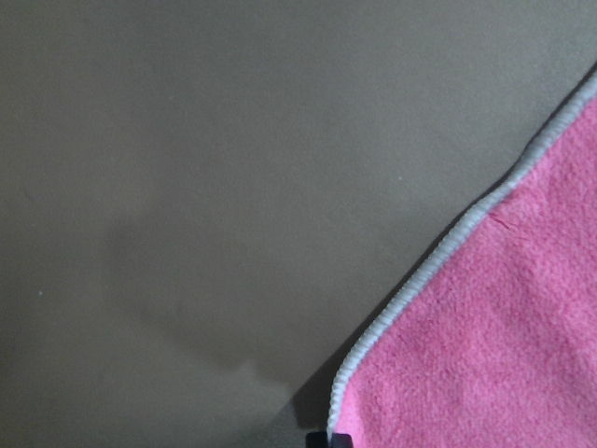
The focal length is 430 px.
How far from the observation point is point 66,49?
16.0 centimetres

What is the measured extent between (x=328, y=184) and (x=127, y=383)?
0.11 metres

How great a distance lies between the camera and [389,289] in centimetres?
16.8

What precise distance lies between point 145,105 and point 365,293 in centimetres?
10.9

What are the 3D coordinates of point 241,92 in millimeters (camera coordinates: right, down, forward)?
(-22, -50, 162)

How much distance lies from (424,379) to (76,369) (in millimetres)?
135

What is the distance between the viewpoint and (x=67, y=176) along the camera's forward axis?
16.3 centimetres

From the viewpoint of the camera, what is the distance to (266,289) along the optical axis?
0.17m

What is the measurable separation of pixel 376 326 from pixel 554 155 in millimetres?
94

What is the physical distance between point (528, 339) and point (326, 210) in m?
0.09

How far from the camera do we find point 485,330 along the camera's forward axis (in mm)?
167

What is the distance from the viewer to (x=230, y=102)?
162 millimetres

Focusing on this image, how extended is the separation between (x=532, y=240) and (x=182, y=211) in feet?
0.44

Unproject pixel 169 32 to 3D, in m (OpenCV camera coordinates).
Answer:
(-0.048, -0.072, 0.160)

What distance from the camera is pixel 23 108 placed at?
0.529 ft

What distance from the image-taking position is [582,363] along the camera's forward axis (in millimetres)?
167

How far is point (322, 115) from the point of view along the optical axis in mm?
163

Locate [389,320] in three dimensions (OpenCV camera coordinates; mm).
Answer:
(35, 36, 166)
